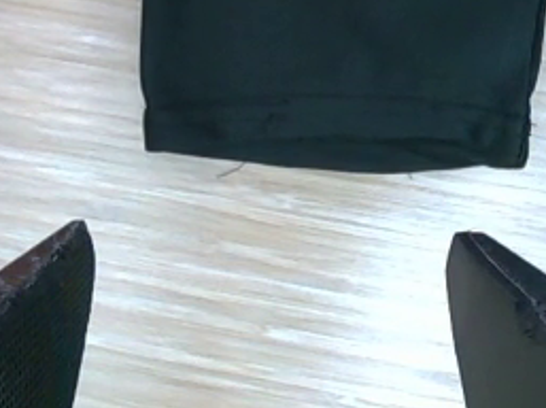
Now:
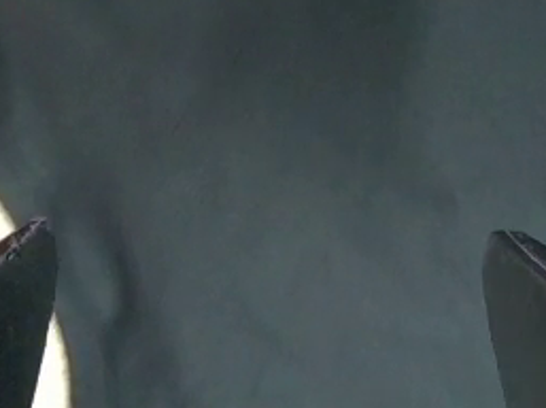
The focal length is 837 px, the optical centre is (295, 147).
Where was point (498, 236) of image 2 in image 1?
on the gripper
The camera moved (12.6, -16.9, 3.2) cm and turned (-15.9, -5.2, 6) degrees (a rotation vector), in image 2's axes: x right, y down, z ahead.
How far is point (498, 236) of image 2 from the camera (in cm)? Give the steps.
Same point in image 1: it moves with the camera, so can't triangulate
Depth ≈ 14.4 cm
